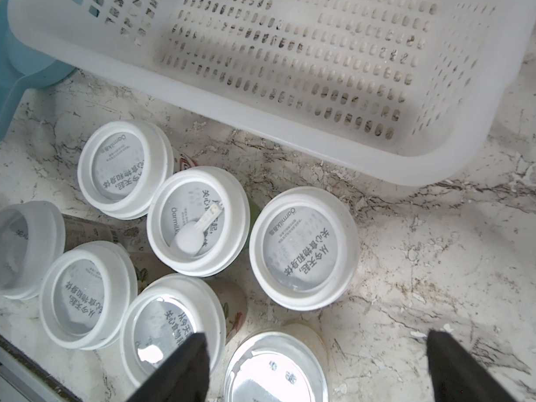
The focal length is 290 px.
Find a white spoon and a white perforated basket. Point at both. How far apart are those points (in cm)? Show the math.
White spoon: at (188, 240), depth ≈ 20.1 cm
White perforated basket: at (345, 40), depth ≈ 27.5 cm
Offset in the image plane ≈ 19.9 cm
Depth offset = 27.5 − 20.1 = 7.4 cm
Distance = √(offset in the image plane² + depth offset²) = √(19.9² + 7.4²) = 21.2 cm
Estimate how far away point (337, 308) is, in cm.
24.4
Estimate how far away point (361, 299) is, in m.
0.241
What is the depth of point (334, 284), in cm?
17.3
